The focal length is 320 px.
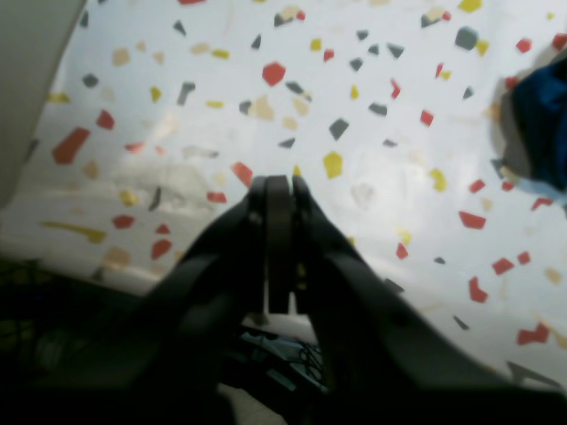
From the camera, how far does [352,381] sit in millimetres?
70

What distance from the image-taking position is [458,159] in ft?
0.58

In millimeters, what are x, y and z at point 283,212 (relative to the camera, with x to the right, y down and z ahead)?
(0, 0, 99)

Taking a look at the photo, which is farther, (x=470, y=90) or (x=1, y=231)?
(x=470, y=90)

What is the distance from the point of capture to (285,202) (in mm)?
101

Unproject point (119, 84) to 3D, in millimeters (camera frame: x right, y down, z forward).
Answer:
(-87, -68, 168)

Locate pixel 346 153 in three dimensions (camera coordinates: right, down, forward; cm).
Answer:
(3.4, -3.2, 17.4)

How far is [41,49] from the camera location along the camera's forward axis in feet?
0.58

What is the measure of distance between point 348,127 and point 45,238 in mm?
158

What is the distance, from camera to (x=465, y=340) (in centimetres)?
15.4

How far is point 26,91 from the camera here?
0.17 m

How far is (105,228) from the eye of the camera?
148 millimetres

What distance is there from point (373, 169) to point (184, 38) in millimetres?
128

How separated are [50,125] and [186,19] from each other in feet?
0.31

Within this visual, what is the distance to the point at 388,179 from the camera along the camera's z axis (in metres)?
0.17

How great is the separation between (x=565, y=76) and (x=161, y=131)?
0.22m

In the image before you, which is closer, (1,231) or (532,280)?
(1,231)

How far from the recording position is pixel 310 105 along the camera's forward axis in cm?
17.8

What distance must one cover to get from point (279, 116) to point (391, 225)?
84mm

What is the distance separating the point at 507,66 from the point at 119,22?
218 millimetres
